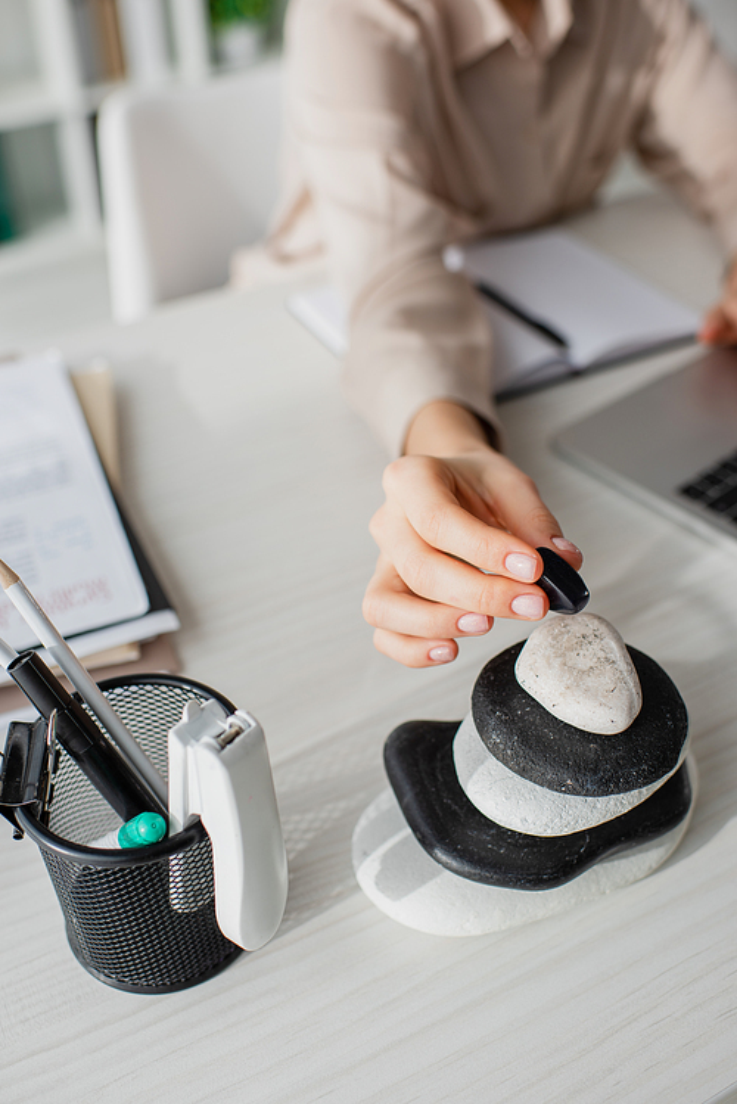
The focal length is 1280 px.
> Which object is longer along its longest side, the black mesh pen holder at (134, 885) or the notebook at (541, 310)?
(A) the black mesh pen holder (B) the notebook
B
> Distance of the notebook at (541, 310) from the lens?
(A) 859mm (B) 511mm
A
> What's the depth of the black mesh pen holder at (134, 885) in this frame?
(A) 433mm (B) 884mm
A
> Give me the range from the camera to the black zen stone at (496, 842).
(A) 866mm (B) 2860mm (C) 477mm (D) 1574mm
C
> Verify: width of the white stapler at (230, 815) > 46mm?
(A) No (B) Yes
A
